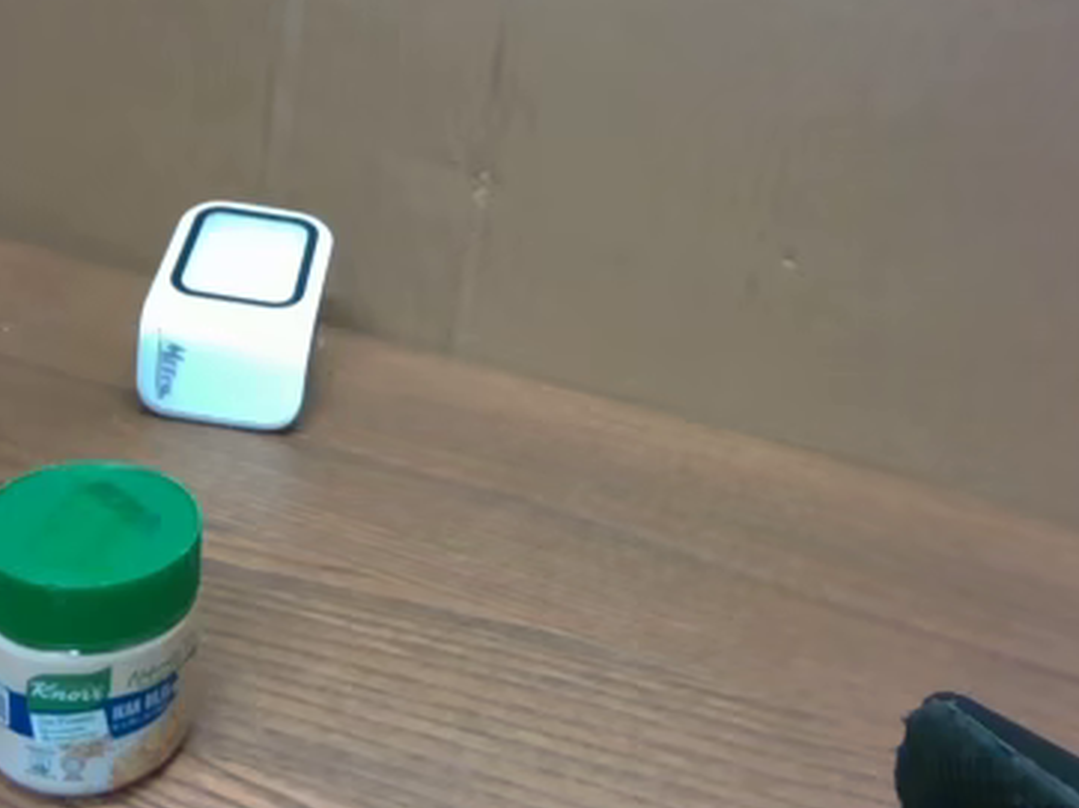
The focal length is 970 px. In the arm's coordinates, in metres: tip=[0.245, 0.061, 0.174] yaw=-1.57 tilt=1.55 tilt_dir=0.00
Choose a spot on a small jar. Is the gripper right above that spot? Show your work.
Small jar: pixel (84, 556)
Where the gripper would land: below the picture
Offset right in the picture ≈ -0.084 m
Offset up in the picture ≈ 0.149 m
Picture right, in the arm's axes = (cos(yaw), sin(yaw)) = (cos(-1.57), sin(-1.57)) = (0.001, -1.000)
Picture up, in the arm's axes = (-sin(yaw), cos(yaw)) = (1.000, 0.001)
Move = offset right × picture right + offset up × picture up = -0.084 × (0.001, -1.000) + 0.149 × (1.000, 0.001) = (0.149, 0.084) m
Goal = tip + move = (0.245, 0.061) + (0.149, 0.084) = (0.394, 0.145) m
Length of the move = √(0.149² + 0.084²) = 0.171 m
Lined up (within 0.02 m)? 0.171 ≥ 0.02, so no
